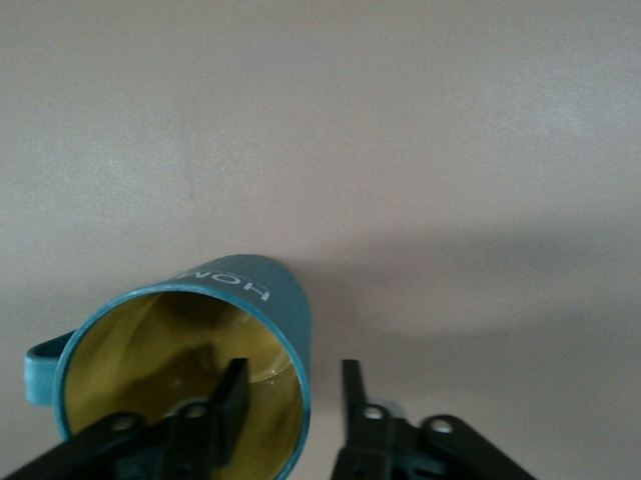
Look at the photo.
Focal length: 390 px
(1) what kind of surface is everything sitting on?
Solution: a plain, light greyish surface
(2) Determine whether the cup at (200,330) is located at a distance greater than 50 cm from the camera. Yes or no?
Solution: no
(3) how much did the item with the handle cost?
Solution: can't tell from the photo
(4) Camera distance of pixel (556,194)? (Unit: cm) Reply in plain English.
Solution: Pixel (556,194) sits about 20.8 cm away.
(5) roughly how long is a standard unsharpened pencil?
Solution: A standard unsharpened pencil is about 19 cm long.
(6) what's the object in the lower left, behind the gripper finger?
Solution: a blue mug with a yellow inside
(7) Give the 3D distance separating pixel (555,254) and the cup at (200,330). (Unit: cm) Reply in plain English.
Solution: Around 20.0 cm.
